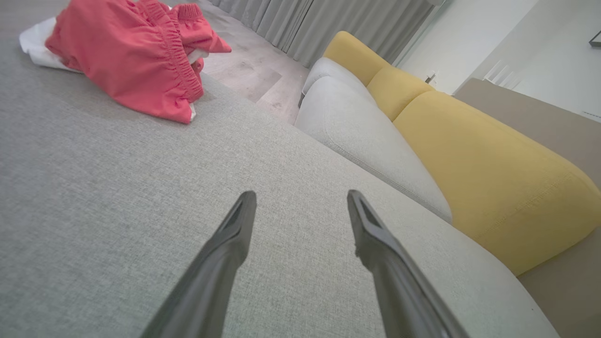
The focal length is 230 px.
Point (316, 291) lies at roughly 19.0 centimeters from the camera.
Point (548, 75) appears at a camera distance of 137.2 centimeters.
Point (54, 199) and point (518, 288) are 75.2 centimeters apart.
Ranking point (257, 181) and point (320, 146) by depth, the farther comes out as point (320, 146).
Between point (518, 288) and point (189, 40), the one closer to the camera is point (189, 40).
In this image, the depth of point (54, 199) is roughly 13.7 centimeters.
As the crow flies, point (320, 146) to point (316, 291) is 29.5 centimeters.
